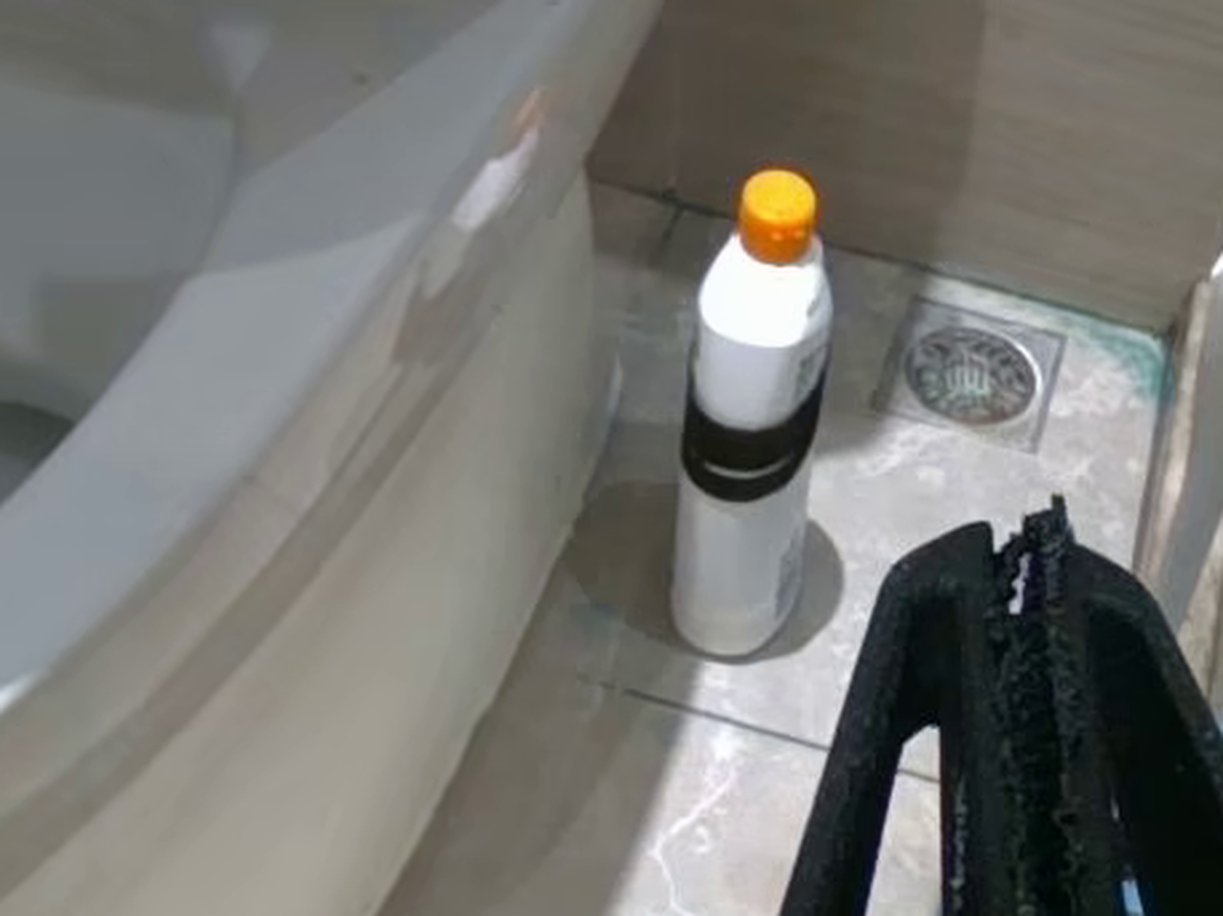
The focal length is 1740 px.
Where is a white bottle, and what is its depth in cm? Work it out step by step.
Location: (767, 289)
Endpoints: (688, 406), (815, 421)
Span in pixels = √((815 - 688)² + (421 - 406)²) = 128 px
Real span ≈ 5.7 cm
Depth = focal length · real span / span in pixels = 1740 · 5.7 / 128 = 77.5 cm
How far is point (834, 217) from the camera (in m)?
1.066
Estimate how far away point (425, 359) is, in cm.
52.4
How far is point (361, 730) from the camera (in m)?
0.709
